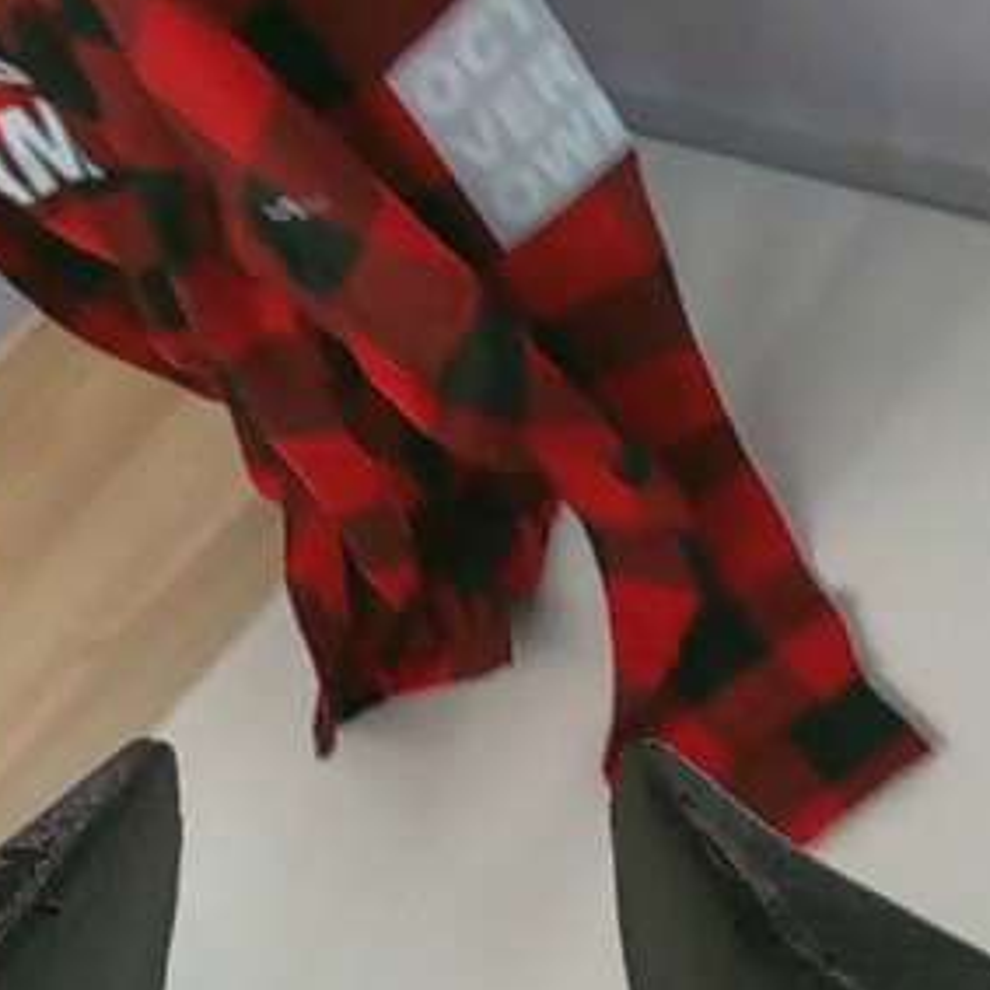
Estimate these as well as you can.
1. For the shortest reach from an image edge to the shirt at (194, 36), should the arm enter from the right or left edge?
Left.
2. Pushing the shirt at (194, 36) from its right side in the image, would it travel toward the edge or the middle of the photo?
The edge.
